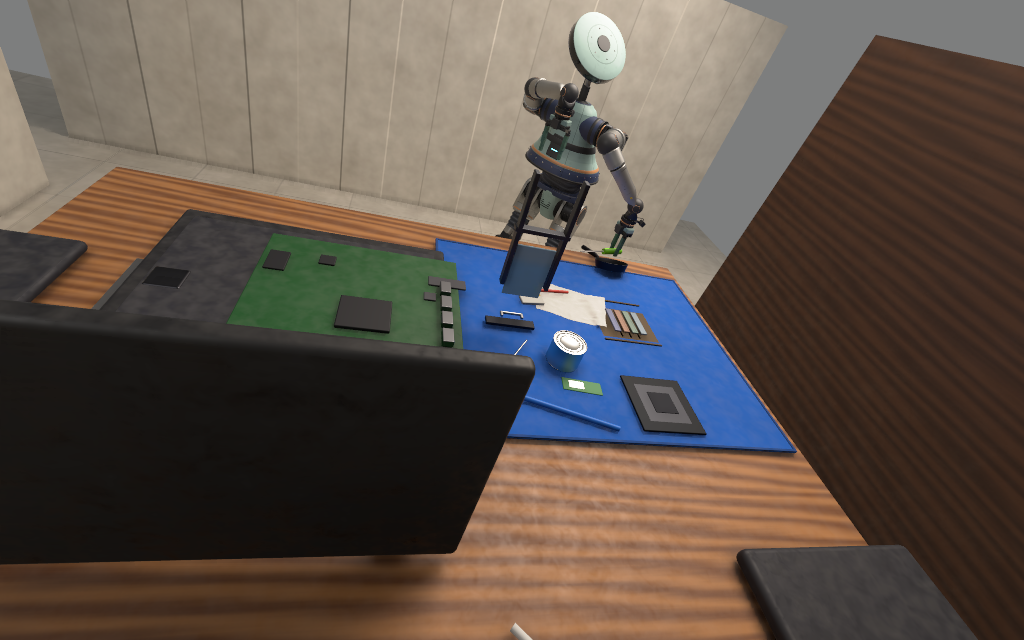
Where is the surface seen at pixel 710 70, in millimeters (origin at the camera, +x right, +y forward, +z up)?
(1456, 3289, 1830)

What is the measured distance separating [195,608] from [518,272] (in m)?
1.036

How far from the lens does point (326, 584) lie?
804 millimetres

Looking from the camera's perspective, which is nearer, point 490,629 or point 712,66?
point 490,629

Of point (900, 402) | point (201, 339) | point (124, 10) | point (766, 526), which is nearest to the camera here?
point (201, 339)

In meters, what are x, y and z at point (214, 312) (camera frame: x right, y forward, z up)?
(-0.777, 1.171, 0.020)

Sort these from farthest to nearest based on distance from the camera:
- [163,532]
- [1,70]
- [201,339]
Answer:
[1,70]
[163,532]
[201,339]

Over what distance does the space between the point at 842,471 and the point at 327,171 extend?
362.2cm

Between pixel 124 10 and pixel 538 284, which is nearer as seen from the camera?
pixel 538 284

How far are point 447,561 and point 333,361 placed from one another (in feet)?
1.921

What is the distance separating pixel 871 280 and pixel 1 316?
2547 millimetres

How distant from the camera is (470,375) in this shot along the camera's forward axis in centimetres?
55.1

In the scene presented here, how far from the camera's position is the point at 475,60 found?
3.032 metres

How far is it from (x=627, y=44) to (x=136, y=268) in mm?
3157

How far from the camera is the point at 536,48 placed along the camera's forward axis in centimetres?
303.8

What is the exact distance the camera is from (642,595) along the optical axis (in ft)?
3.114

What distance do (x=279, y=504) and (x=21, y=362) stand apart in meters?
0.354

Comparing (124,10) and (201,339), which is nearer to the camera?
(201,339)

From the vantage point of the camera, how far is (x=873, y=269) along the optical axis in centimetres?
194.1

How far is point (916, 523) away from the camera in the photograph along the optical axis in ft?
5.508

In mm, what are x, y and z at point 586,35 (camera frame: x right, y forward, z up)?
(315, 1896, 1203)

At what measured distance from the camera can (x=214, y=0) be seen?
8.663ft

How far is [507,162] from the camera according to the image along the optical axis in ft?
11.534
